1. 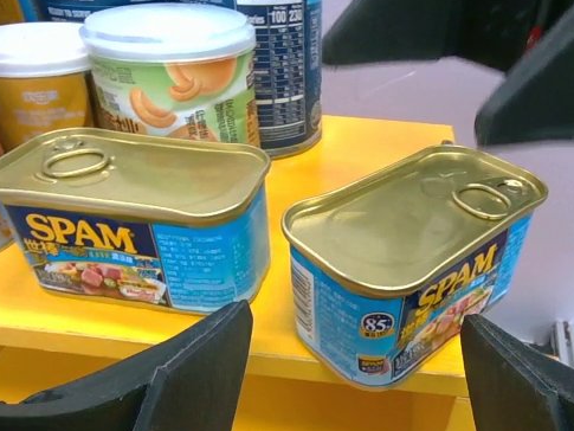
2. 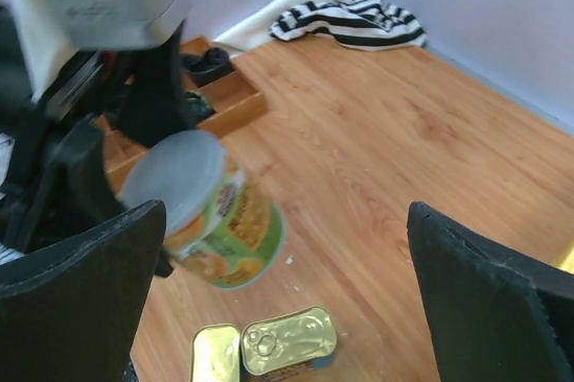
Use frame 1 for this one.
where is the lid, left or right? left
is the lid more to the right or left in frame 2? left
